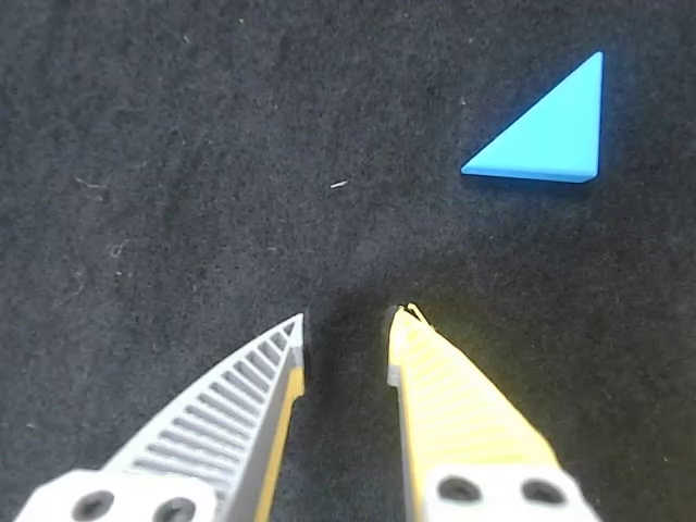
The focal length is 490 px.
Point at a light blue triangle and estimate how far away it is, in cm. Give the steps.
Pixel: (549, 131)
Opposite edges: (529, 109), (590, 179)
Size in the image = √((590 − 529)² + (179 − 109)²) = 93 px
Actual size ≈ 2.4 cm
Distance from the camera = focal length × actual size / size in the image = 490 × 2.4 / 93 = 12.6 cm
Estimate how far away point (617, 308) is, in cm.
13.7
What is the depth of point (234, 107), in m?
0.133
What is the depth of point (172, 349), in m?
0.133
